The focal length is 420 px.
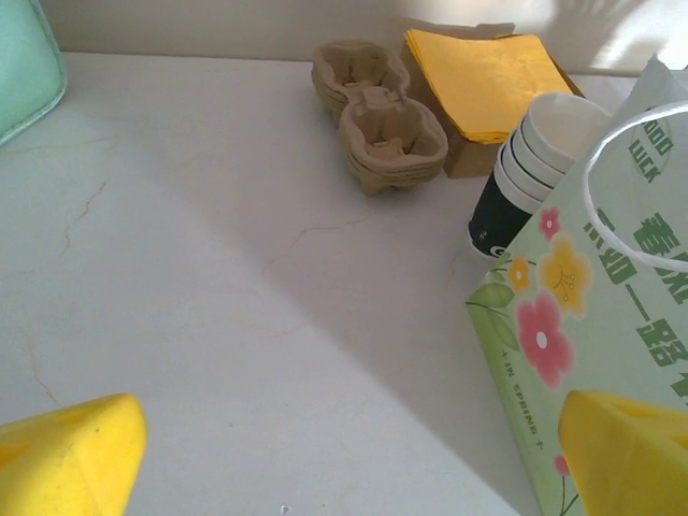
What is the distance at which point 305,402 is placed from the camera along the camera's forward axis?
0.344m

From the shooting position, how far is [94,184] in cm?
42.8

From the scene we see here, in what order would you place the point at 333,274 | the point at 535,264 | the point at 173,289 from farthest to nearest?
the point at 333,274 > the point at 173,289 > the point at 535,264

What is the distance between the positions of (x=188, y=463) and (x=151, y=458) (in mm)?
27

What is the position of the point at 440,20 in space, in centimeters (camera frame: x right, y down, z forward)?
(13.8, -34.3, 60.7)

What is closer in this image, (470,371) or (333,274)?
(470,371)

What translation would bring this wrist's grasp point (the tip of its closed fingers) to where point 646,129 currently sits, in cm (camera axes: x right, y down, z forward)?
(14.8, -9.8, 11.3)

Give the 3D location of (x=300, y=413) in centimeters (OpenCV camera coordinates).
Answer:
(-3.5, 12.5, 33.8)

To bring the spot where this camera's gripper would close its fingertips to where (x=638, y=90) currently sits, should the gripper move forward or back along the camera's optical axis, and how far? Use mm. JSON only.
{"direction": "forward", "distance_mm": 118}

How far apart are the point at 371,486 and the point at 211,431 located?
0.129 metres

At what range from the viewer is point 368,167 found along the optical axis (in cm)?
41.5

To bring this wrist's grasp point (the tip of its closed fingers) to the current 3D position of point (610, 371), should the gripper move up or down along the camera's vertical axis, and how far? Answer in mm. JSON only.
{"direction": "down", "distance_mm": 32}

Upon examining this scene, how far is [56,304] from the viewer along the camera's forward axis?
13.99 inches

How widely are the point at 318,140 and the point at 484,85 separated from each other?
0.728 feet

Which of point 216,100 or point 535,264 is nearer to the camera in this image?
point 535,264

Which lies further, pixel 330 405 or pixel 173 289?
pixel 173 289

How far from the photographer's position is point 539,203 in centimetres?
35.7

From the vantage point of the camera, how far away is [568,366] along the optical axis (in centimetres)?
28.0

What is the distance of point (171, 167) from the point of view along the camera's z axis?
0.455 m

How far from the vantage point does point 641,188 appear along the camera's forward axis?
0.693 feet

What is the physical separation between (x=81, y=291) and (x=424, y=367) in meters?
0.308

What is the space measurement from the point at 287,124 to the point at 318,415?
0.346 meters

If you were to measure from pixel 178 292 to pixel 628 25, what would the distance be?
30.57 inches

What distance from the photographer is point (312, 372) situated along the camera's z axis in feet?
1.173

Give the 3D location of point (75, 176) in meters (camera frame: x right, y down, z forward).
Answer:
(-0.276, -0.083, 0.429)

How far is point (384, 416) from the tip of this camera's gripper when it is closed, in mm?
272

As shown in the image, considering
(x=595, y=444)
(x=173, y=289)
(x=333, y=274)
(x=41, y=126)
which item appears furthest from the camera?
(x=41, y=126)
